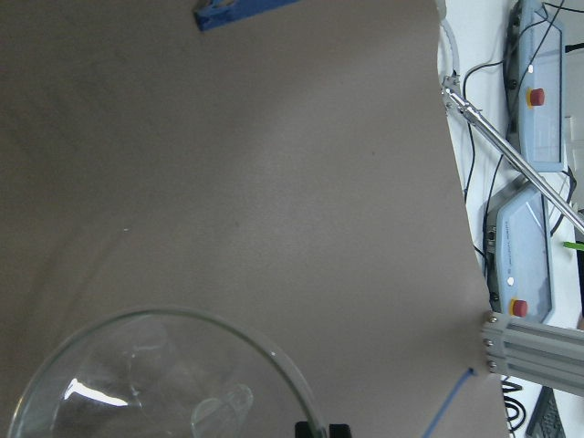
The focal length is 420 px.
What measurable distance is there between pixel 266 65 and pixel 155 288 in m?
0.168

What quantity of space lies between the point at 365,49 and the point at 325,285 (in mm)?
209

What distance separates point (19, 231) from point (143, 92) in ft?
0.313

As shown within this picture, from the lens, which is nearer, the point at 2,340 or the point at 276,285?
the point at 2,340

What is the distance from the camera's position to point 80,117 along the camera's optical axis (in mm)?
212

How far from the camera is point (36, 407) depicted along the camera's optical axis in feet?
0.652

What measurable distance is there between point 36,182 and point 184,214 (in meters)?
0.081

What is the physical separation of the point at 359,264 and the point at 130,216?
216mm

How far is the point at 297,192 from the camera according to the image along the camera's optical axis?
1.066 ft

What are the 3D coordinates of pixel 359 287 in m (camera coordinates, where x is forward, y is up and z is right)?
(0.384, -0.060, 0.060)

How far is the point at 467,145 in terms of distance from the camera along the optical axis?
2.122 ft

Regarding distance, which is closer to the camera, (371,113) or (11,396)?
(11,396)

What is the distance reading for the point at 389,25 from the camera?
397 millimetres

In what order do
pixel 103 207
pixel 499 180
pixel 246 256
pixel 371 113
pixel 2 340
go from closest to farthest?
pixel 2 340 → pixel 103 207 → pixel 246 256 → pixel 371 113 → pixel 499 180

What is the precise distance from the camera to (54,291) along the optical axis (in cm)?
20.8

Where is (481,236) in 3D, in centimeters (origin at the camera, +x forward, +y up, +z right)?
(68.8, -2.5, 30.6)

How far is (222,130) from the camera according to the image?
0.893 feet

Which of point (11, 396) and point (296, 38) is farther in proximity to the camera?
point (296, 38)

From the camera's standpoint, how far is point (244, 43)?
281 mm

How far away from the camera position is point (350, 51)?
14.19 inches

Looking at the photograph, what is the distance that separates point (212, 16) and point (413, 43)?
245 millimetres

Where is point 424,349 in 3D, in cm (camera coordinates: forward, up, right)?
(45.8, -13.8, 14.3)

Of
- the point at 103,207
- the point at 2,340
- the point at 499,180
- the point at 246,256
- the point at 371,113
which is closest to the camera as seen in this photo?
the point at 2,340
